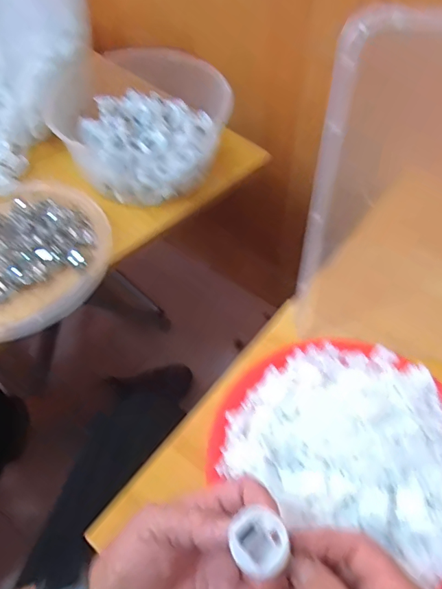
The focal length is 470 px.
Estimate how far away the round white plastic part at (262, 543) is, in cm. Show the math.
Opposite edges: (258, 504), (258, 581)
Physical span ≈ 4.4 cm
Span in the image = 581 − 504 = 77 px
Depth = focal length × physical span / span in the image = 470 × 4.4 / 77 = 26.9 cm
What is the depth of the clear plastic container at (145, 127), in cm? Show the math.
Opposite edges: (44, 114), (230, 114)
Physical span ≈ 25.2 cm
Span in the image = 230 − 44 = 186 px
Depth = focal length × physical span / span in the image = 470 × 25.2 / 186 = 63.7 cm
